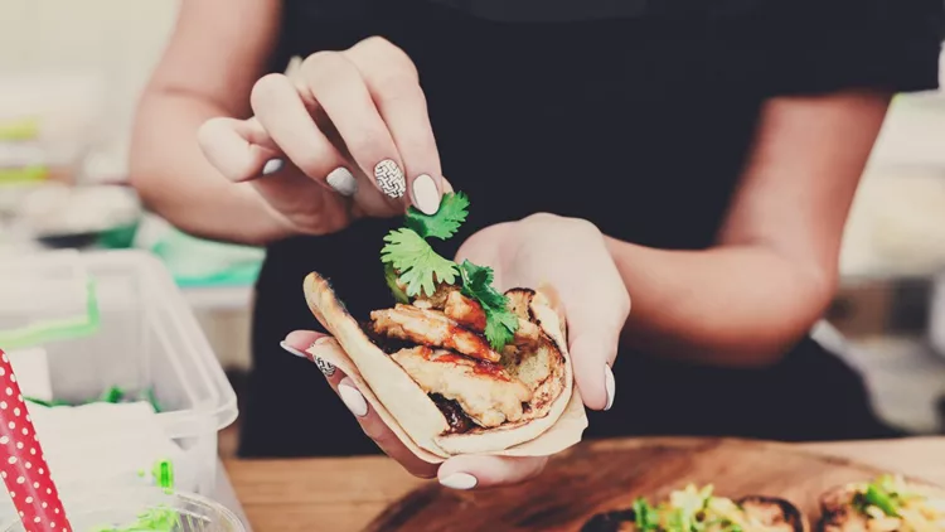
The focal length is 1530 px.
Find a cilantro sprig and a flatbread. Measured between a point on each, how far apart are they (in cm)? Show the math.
Cilantro sprig: pixel (441, 270), depth ~ 72.0 cm
Flatbread: pixel (422, 409), depth ~ 69.2 cm
Offset in the image plane ~ 6.3 cm
Depth offset = 72.0 - 69.2 = 2.8 cm
Straight-line distance = sqrt(offset in the image plane**2 + depth offset**2) = sqrt(6.3**2 + 2.8**2) = 6.9 cm
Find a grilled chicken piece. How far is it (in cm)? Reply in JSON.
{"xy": [466, 383], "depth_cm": 69.5}
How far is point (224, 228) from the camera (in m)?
0.914
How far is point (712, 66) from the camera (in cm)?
91.4
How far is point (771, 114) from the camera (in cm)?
91.9
